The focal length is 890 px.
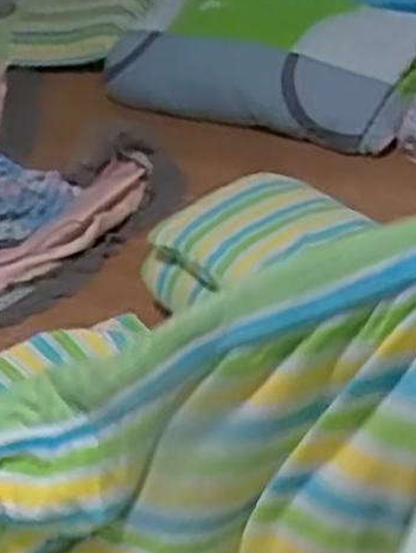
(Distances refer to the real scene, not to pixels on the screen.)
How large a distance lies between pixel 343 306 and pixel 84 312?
2.804 ft

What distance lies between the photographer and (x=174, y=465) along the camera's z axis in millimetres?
593

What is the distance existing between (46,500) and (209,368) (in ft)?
0.780

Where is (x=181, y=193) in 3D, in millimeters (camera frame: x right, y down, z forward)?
(-39, -128, 1414)

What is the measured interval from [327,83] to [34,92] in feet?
1.795

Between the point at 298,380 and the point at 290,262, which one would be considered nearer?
the point at 298,380

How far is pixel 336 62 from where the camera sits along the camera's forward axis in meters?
1.518

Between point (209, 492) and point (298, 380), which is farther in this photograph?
point (209, 492)

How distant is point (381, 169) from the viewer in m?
1.389

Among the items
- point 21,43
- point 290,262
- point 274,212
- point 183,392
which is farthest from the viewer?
point 21,43

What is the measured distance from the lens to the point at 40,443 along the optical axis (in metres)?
0.714

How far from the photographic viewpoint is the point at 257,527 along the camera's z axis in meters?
0.514

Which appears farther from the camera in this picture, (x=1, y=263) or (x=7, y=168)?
(x=7, y=168)

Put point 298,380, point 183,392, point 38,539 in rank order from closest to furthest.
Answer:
point 298,380, point 183,392, point 38,539

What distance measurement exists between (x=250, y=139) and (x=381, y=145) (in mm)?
218

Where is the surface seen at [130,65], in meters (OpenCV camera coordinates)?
(-0.134, -0.374, 1.655)

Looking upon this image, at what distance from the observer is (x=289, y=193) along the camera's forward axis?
3.580ft

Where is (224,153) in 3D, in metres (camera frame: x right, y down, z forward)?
(0.029, -0.202, 1.504)

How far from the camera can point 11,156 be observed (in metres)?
1.636

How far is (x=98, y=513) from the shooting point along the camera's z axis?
0.692m

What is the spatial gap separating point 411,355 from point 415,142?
40.08 inches

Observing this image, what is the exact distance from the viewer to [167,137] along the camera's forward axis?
61.37 inches

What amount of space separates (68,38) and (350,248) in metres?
1.115
